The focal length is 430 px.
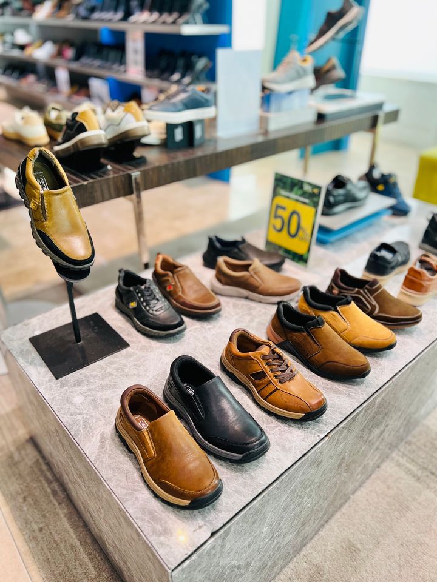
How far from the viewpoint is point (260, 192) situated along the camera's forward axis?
11.7 feet

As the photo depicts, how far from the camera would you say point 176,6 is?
312 centimetres

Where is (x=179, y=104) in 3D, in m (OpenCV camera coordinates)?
(-0.16, -0.75, 1.73)

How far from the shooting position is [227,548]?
85 centimetres

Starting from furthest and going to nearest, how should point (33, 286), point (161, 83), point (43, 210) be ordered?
point (161, 83) > point (33, 286) > point (43, 210)

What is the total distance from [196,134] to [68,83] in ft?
10.6

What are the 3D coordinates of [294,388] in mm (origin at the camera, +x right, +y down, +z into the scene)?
(181, 234, 1029)

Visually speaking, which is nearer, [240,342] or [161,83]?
[240,342]

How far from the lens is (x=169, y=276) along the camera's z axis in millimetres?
1398

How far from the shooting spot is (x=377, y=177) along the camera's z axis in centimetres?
223

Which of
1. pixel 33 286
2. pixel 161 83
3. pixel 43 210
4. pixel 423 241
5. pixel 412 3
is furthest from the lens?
pixel 412 3

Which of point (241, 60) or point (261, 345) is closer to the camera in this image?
point (261, 345)

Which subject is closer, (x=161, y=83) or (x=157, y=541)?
(x=157, y=541)

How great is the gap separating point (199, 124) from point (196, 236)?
1081 mm

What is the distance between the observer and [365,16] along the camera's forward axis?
4.03 meters

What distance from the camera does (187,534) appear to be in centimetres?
79

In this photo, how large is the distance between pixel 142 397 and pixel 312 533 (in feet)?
2.02

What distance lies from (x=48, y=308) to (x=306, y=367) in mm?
1393

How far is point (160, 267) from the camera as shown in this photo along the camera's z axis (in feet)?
4.70

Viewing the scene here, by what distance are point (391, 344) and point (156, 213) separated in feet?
7.59

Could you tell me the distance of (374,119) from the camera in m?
2.52

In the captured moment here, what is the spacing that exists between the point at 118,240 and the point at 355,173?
7.73ft

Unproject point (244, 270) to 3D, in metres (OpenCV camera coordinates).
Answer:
(0.09, -0.07, 1.49)
